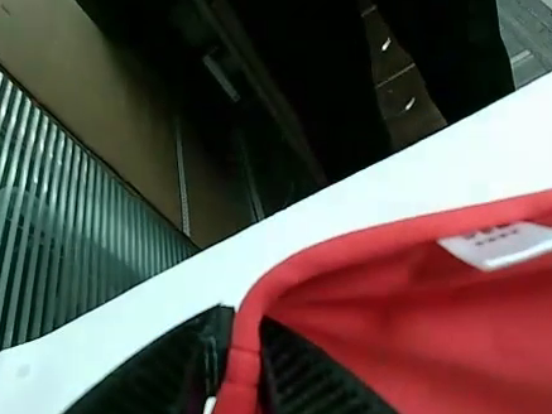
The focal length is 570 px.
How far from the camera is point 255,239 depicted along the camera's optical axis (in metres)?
0.604

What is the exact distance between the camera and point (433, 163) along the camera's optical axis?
54.9 cm

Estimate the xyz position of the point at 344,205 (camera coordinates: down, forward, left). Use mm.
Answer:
(-2, 572, -68)

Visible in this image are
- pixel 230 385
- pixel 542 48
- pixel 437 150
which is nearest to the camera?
pixel 230 385

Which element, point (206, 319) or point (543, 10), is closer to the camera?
point (206, 319)

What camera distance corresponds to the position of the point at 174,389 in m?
0.102

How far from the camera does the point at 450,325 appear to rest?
6.31 inches

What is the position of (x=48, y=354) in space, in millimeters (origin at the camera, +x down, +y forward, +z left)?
(172, 655, 266)

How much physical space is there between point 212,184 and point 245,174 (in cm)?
19.7

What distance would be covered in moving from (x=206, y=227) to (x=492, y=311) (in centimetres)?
143.5

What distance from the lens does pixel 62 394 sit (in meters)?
0.602

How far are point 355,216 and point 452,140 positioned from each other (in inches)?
4.59

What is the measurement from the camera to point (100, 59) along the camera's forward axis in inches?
57.90

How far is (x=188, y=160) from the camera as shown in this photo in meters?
1.680

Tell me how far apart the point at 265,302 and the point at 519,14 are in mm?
1829

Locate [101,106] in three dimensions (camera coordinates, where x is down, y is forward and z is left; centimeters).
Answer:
(-23.7, 136.7, 41.4)

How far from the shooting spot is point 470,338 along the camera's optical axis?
0.531ft

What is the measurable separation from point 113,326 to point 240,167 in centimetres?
137.5

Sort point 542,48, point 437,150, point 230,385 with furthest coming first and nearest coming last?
point 542,48 > point 437,150 > point 230,385

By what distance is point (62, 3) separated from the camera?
1427mm

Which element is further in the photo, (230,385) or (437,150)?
(437,150)

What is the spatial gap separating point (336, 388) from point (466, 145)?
0.479 m

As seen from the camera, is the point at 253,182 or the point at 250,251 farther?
the point at 253,182
